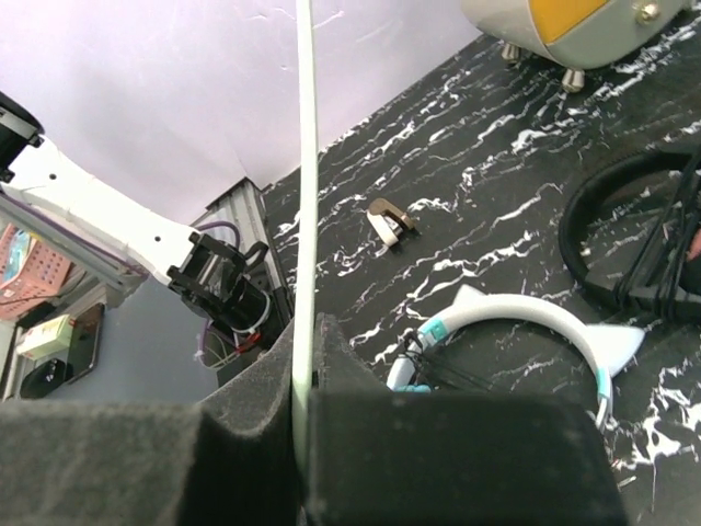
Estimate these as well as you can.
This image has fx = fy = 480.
The 3D distance between the spot at [294, 158] and the spot at [507, 152] comes to 0.41 m.
The distance from the camera to the spot at [228, 502] is 0.05 m.
The estimated distance from the spot at [319, 283] to the spot at [195, 297] is 0.16 m.
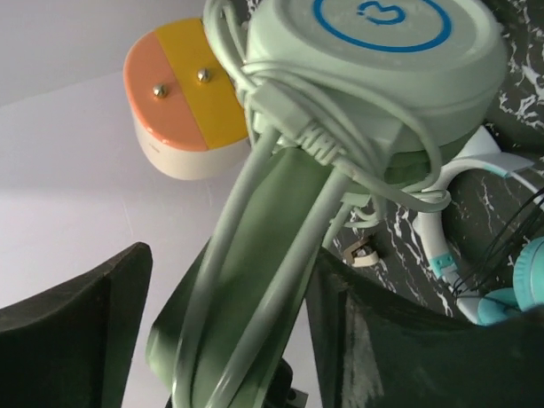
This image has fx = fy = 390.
The 3D distance between the spot at [426, 76] and the spot at [161, 217] comes to 0.78 m.
The distance from the camera to the spot at [165, 294] is 0.83 m.
The estimated distance from the spot at [177, 387] to the spot at [165, 294] is 0.74 m.
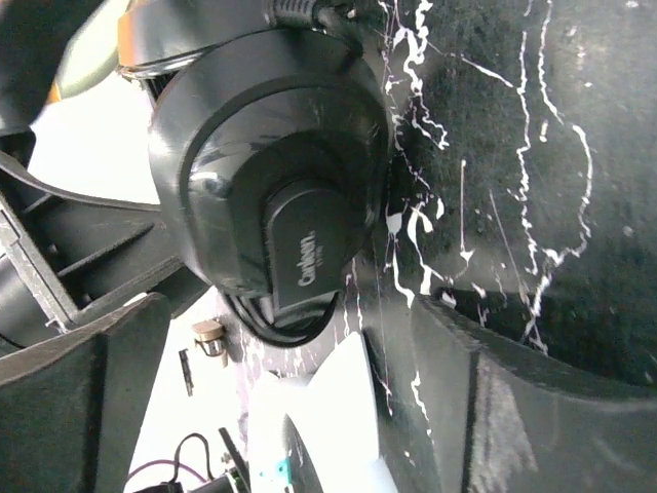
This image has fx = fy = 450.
The 3D distance between the spot at [341, 41] and the spot at [626, 299] comes to 0.09 m.
The distance from the camera to the spot at [315, 183] is 0.12 m.
The estimated distance from the spot at [183, 353] to the spot at [315, 183] is 0.74 m.
